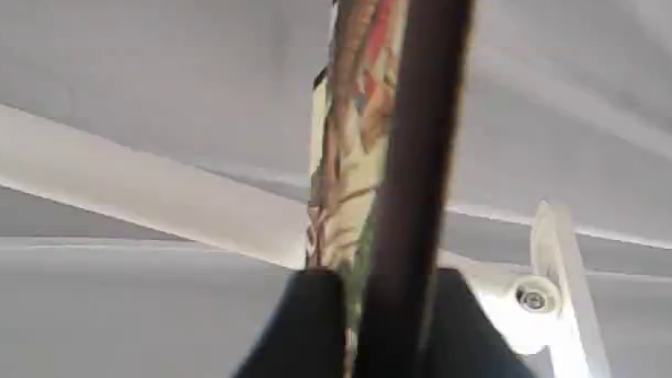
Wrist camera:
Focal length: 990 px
### Check whether pixel column 601, row 69 lies at a greater depth than pixel column 543, row 327. Return a boolean.
true

### At what distance from the camera does pixel column 124, row 45 appear? Use a full sentence.
Pixel column 124, row 45 has a depth from the camera of 1.22 metres.

### I'd like the distance from the camera to pixel column 117, row 41. Use a full sentence.
Seen from the camera, pixel column 117, row 41 lies at a depth of 1.22 metres.

### Give the 3D distance separating pixel column 124, row 45 and pixel column 117, row 41. Use a full sentence.
The Euclidean distance from pixel column 124, row 45 to pixel column 117, row 41 measures 0.01 metres.

### Depth of pixel column 219, row 153 from the viewer? Use a full sentence.
The distance between the camera and pixel column 219, row 153 comes out to 1.25 metres.

### Estimate how far pixel column 543, row 327 lies from pixel column 219, row 153 in the physical scene. Use a full sentence.
The distance of pixel column 219, row 153 from pixel column 543, row 327 is about 0.89 metres.

### What's the camera's distance to pixel column 504, row 78? Use a full sentence.
Looking through the camera, pixel column 504, row 78 is about 1.24 metres away.

### How far is pixel column 40, row 312 from me, looking through this camera? Use a full sentence.
Along the camera's viewing axis, pixel column 40, row 312 is 1.27 metres out.

